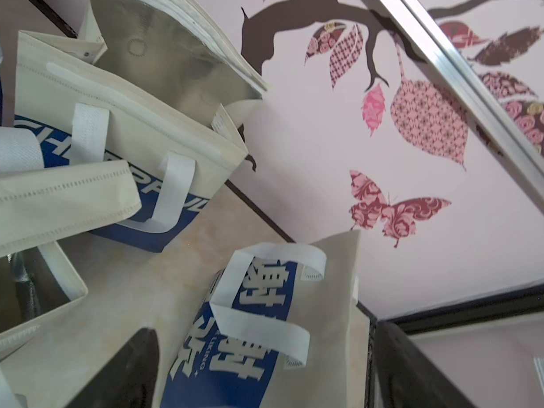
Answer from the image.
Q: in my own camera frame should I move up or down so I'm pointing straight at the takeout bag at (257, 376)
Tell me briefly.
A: Head down to aim at the takeout bag at (257, 376).
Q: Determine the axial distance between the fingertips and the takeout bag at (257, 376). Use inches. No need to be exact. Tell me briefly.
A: 4 inches or so.
